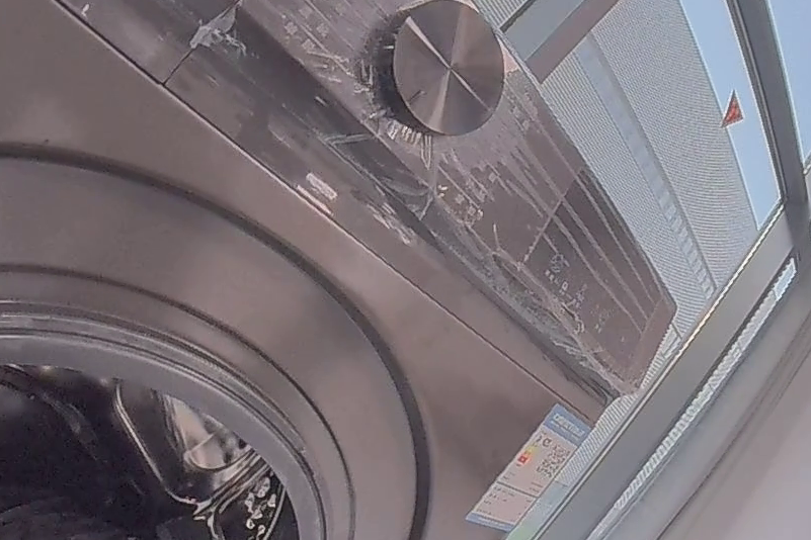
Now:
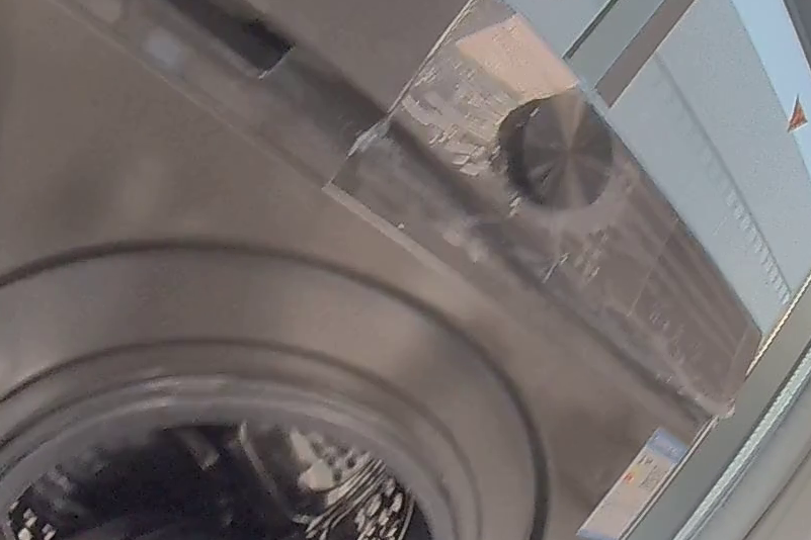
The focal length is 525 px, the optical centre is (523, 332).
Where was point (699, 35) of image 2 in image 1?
[637, 23]
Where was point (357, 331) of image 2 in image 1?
[199, 264]
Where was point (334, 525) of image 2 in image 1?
[223, 509]
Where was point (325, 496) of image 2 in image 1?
[212, 476]
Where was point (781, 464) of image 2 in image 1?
[700, 458]
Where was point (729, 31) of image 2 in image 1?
[668, 19]
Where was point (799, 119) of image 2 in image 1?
[733, 116]
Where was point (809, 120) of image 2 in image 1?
[743, 118]
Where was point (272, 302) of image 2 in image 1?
[99, 224]
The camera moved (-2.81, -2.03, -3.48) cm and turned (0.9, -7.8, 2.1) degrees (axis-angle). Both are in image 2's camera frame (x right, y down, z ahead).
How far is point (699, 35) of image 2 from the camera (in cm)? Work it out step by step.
In image 1: (637, 23)
Lens distortion: too large to triangulate
Depth ≈ 121.4 cm
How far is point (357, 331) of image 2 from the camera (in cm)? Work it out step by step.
In image 1: (199, 264)
Lens distortion: too large to triangulate
Depth ≈ 25.1 cm
